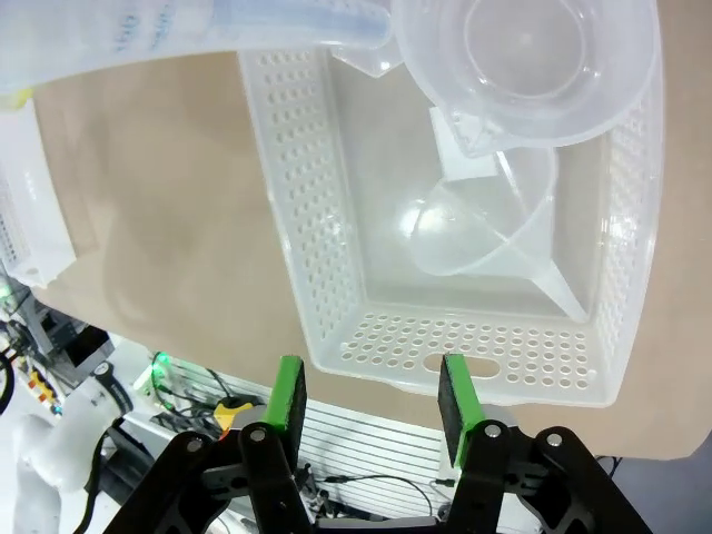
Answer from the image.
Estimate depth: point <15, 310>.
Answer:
127.3 centimetres.
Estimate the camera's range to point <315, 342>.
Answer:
28.4 centimetres.
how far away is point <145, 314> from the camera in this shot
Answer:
50.4 centimetres.
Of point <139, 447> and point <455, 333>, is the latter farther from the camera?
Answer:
No.
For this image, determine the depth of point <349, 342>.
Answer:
30.4 centimetres.
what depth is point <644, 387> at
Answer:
27.4 centimetres.
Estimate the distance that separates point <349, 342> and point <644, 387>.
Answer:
25.9 centimetres.
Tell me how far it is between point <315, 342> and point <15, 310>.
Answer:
175.0 centimetres.
